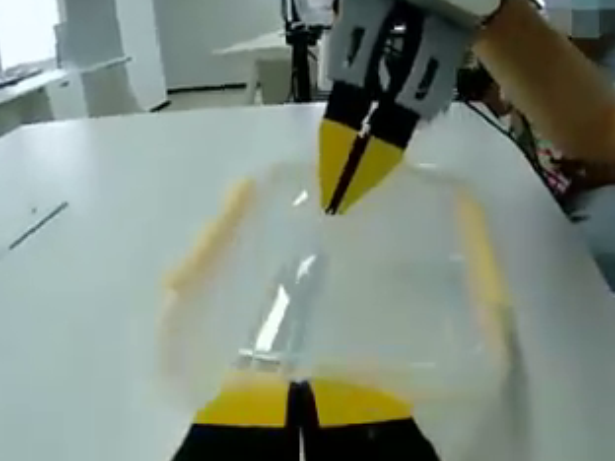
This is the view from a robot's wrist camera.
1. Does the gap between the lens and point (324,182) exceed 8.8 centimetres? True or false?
True.
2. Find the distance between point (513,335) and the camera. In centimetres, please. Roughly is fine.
23
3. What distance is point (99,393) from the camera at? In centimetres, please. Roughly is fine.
21
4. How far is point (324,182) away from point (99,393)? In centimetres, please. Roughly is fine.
18
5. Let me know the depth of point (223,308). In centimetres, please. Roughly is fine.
28
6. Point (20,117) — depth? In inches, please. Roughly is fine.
98
